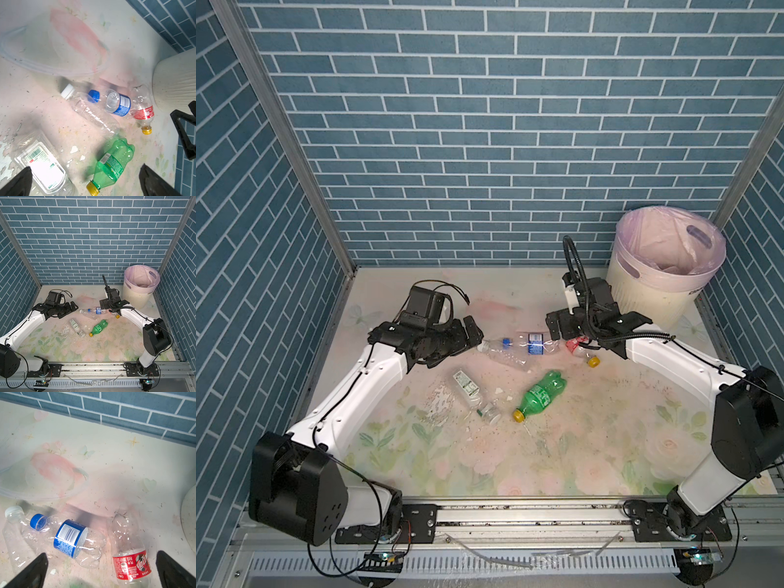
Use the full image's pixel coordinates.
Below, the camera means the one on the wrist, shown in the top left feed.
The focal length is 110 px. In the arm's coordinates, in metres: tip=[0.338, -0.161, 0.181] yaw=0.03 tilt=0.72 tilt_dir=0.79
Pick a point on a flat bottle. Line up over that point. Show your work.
Flat bottle: pixel (43, 161)
Spot straight below the gripper: (41, 132)
Gap right in the image: about -0.010 m
Gap up in the image: about -0.032 m
Image right, in the arm's axes = (cos(yaw), sin(yaw)) = (cos(0.03), sin(0.03)) = (1.000, 0.030)
Image up, in the arm's axes = (-sin(yaw), cos(yaw)) = (-0.030, 1.000)
Move = gap right * image right + gap up * image up = -0.010 * (1.000, 0.030) + (-0.032) * (-0.030, 1.000) = (-0.009, -0.032) m
Goal = tip + move = (0.338, -0.161) + (-0.009, -0.032) = (0.329, -0.193) m
Distance to move = sqrt((-0.009)^2 + (-0.032)^2) = 0.033 m
Lined up before the move (within 0.02 m)? 0.033 >= 0.02, so no
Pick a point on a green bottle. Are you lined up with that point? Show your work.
Green bottle: pixel (112, 162)
Spot straight below the gripper: (41, 132)
Gap right in the image: about 0.157 m
Gap up in the image: about -0.080 m
Image right, in the arm's axes = (cos(yaw), sin(yaw)) = (cos(0.03), sin(0.03)) = (1.000, 0.030)
Image up, in the arm's axes = (-sin(yaw), cos(yaw)) = (-0.030, 1.000)
Move = gap right * image right + gap up * image up = 0.157 * (1.000, 0.030) + (-0.080) * (-0.030, 1.000) = (0.159, -0.075) m
Goal = tip + move = (0.338, -0.161) + (0.159, -0.075) = (0.497, -0.236) m
Distance to move = sqrt(0.159^2 + (-0.075)^2) = 0.176 m
Lined up (within 0.02 m)? 0.176 >= 0.02, so no
